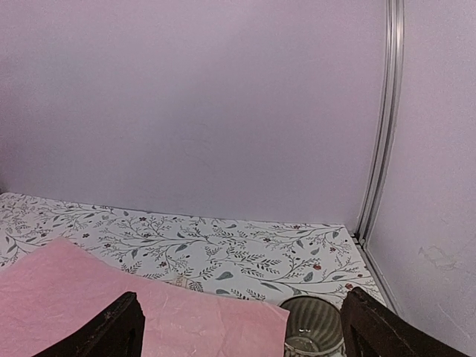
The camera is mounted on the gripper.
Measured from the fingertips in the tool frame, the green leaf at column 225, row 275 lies 2.3 centimeters to the left, 24.7 centimeters down and 24.5 centimeters forward.
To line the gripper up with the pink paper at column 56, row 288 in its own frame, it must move 22.5 centimeters down.
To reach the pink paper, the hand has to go left.
